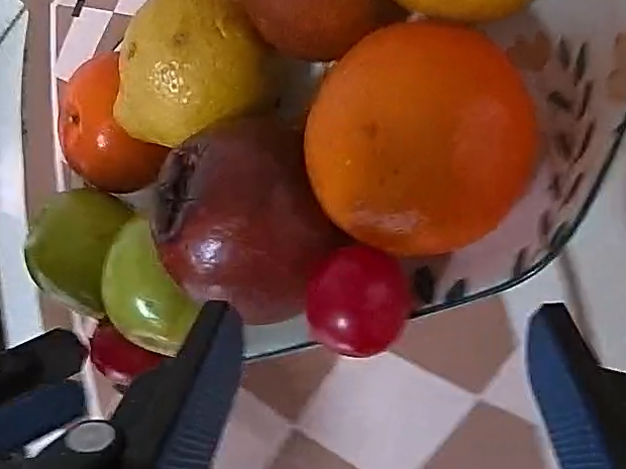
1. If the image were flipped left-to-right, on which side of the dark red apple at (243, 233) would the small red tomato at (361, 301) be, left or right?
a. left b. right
a
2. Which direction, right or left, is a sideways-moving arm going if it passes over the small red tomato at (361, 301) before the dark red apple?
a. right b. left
b
